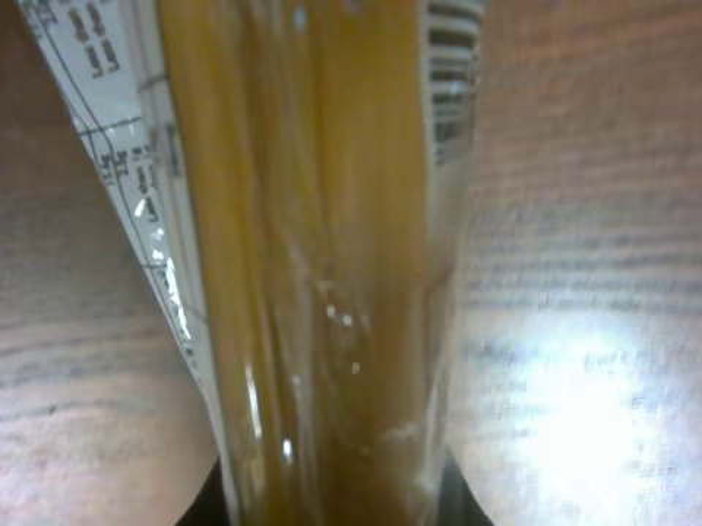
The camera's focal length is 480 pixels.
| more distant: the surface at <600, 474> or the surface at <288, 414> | the surface at <600, 474> |
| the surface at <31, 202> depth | 0.105 m |
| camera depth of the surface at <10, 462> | 0.129 m |
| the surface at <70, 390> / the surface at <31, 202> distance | 0.049 m |
